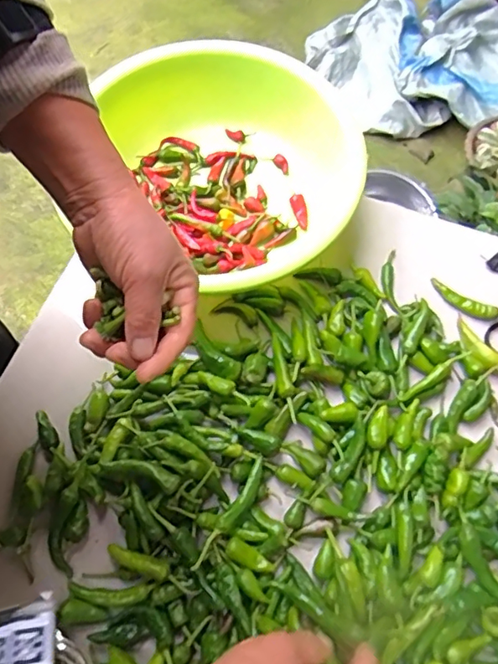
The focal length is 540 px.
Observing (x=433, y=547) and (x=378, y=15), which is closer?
(x=433, y=547)

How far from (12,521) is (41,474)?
0.162ft

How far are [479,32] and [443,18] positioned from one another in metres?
0.15

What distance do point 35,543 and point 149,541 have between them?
11.7cm

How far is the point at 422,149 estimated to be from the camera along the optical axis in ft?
5.32

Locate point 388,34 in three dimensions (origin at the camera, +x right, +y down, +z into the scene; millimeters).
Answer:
(485, -1036, 1783)

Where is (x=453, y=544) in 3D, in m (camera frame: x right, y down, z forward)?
(0.198, 0.204, 0.540)

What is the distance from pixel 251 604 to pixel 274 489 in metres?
0.10

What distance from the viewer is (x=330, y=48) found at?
1730 millimetres

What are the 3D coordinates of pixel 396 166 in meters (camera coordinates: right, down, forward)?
(0.466, -0.525, 1.655)

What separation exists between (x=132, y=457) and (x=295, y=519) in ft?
0.57

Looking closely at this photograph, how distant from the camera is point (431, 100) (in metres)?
1.56

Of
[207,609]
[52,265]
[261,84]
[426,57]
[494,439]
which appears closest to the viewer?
[207,609]

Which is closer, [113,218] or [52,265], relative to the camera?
[113,218]

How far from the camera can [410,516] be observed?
0.53 metres

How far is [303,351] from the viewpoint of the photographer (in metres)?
0.60

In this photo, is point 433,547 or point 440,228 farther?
point 440,228

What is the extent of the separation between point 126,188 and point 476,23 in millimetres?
1779

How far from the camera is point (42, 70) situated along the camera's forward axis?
32.5 centimetres

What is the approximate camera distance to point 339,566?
51.3cm

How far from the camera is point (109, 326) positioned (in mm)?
371

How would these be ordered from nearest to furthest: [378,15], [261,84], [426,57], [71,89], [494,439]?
1. [71,89]
2. [494,439]
3. [261,84]
4. [426,57]
5. [378,15]

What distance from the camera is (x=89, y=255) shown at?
36.6 centimetres
